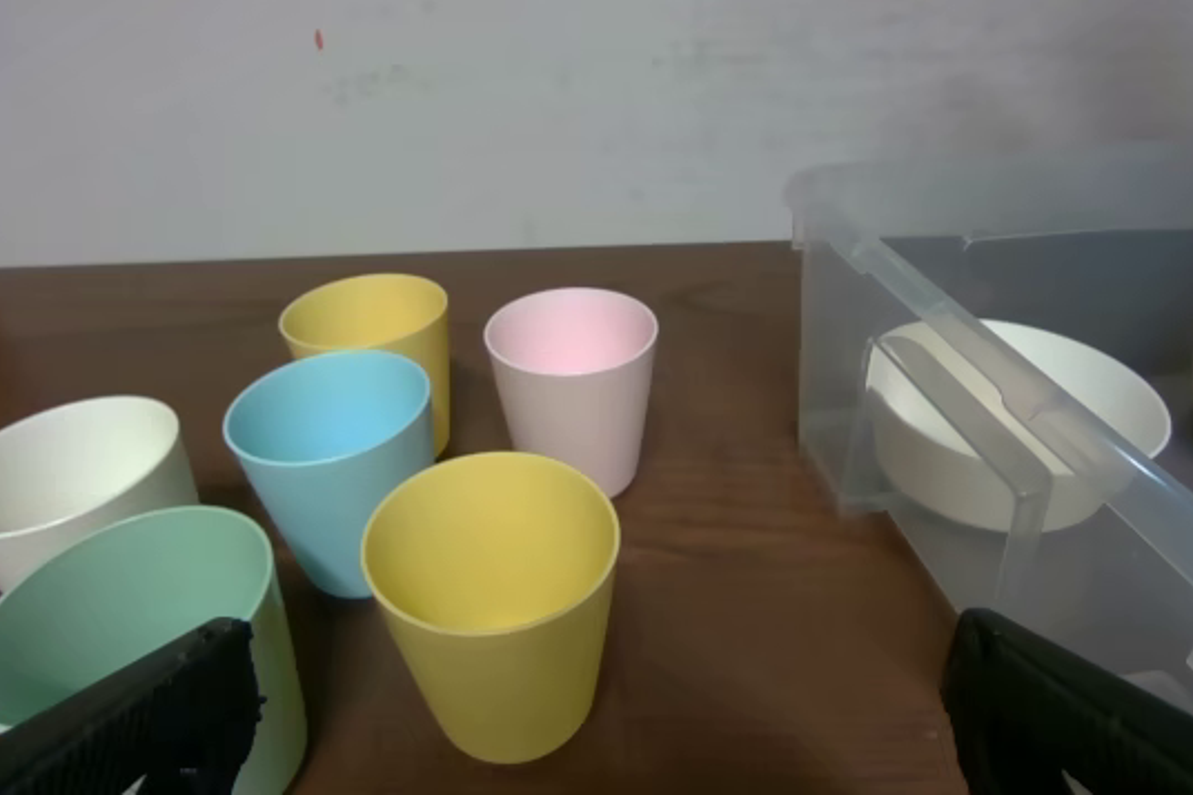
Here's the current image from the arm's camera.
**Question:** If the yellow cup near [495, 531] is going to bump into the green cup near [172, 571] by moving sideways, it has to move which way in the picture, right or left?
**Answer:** Left.

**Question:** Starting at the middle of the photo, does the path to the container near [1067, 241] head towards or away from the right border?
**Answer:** Towards.

